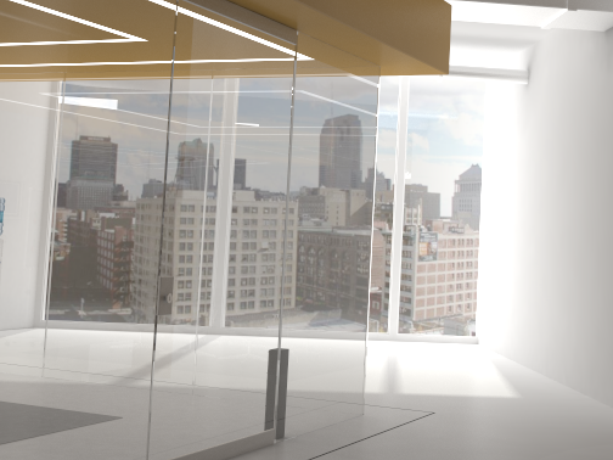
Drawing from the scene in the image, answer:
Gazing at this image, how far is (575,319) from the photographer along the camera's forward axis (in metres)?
12.6

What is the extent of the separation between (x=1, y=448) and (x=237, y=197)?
8.88ft

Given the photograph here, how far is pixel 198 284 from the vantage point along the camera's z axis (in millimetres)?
7560

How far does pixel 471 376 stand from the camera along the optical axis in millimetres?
13428

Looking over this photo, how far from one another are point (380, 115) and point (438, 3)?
757cm

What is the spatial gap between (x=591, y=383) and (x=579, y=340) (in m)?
0.65

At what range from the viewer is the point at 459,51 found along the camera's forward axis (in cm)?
1594

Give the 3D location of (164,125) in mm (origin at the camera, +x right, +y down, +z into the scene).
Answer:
(-923, -682, 7092)

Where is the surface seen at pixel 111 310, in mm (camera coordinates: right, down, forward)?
(-1178, 484, 6696)

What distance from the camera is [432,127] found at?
58.3 ft

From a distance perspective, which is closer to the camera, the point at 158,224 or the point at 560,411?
the point at 158,224

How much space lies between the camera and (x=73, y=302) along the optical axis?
6375 millimetres

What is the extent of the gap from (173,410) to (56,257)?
164 centimetres

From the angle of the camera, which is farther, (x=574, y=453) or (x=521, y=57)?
(x=521, y=57)

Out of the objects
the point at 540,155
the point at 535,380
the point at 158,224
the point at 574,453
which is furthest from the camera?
the point at 540,155

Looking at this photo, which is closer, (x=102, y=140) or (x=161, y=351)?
(x=102, y=140)

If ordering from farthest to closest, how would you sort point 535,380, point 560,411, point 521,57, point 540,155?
point 521,57 > point 540,155 > point 535,380 > point 560,411

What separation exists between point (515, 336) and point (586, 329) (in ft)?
10.6

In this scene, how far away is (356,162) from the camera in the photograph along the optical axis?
9.82m

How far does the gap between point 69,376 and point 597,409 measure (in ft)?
21.4

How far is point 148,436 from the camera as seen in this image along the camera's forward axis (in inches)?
281

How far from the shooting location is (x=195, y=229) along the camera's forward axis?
7.48m

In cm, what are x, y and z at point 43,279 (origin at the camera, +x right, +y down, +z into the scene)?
(-145, 27, 613)
